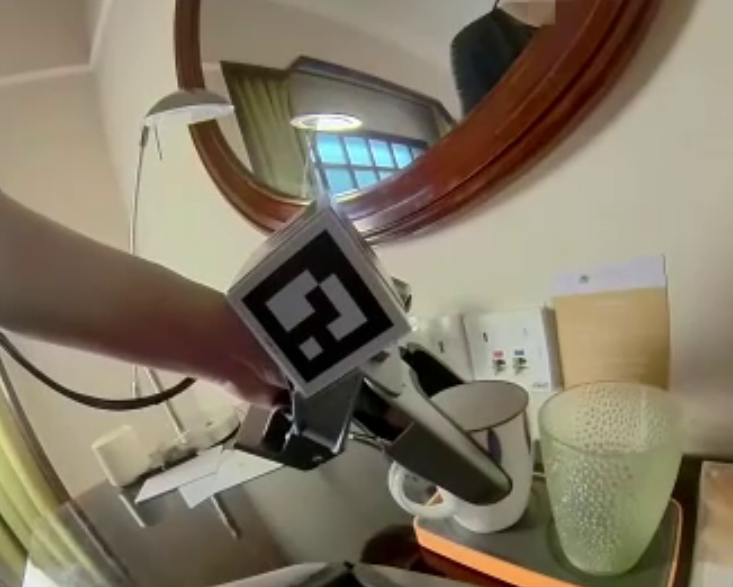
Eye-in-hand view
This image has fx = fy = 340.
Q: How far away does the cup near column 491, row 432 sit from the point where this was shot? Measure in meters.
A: 0.178 meters
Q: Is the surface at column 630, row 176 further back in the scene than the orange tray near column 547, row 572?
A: yep
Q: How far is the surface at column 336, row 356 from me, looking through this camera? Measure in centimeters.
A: 15.2 centimeters
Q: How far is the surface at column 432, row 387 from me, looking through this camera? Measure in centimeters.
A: 26.0 centimeters
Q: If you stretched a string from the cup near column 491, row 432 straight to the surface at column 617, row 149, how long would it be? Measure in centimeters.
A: 24.8 centimeters
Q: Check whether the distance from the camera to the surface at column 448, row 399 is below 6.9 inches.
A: nope
